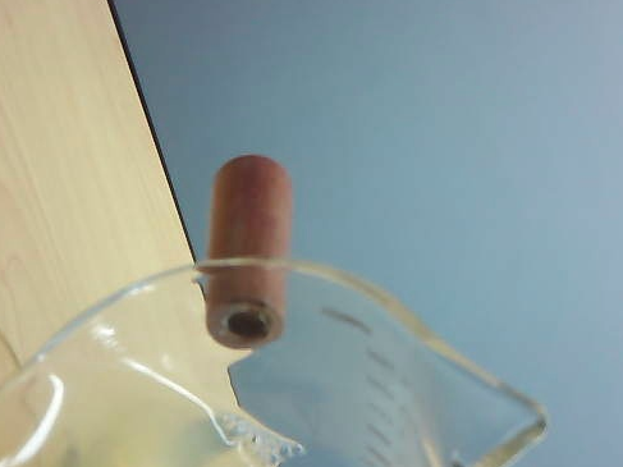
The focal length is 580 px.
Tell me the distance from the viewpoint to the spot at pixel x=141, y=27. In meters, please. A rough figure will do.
Around 1.73 meters.

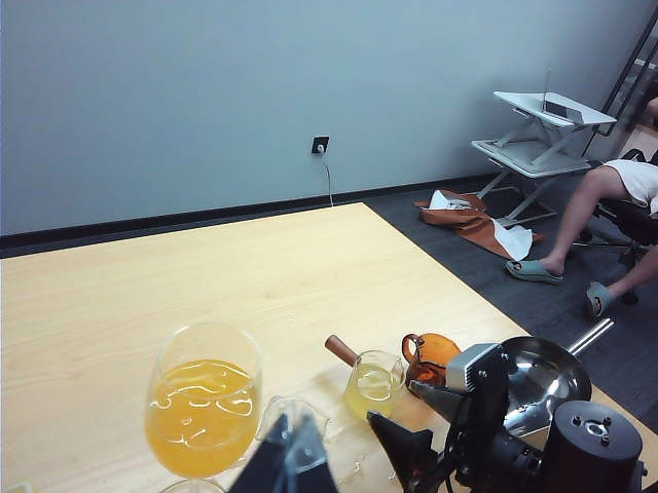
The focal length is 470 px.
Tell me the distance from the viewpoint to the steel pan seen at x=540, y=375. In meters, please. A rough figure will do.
Around 0.61 meters.

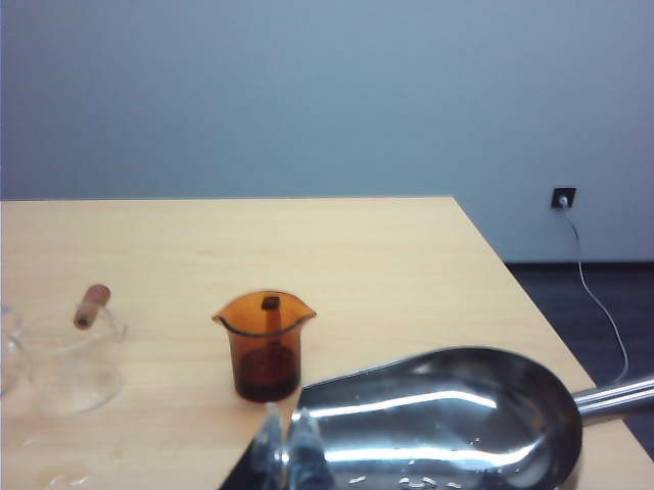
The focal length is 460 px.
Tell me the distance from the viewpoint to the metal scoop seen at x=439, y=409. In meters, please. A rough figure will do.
Around 0.29 meters.

